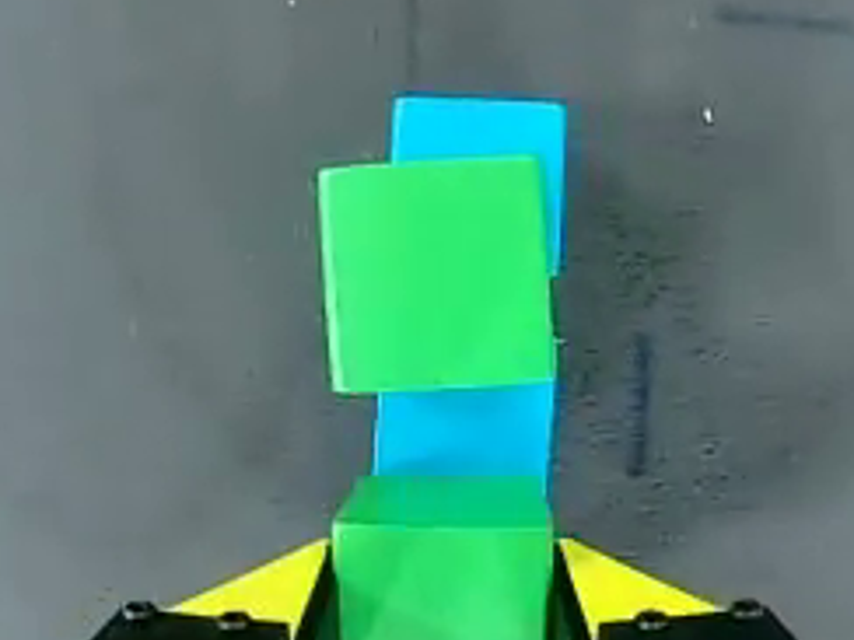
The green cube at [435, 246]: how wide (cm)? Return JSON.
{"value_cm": 2.8}
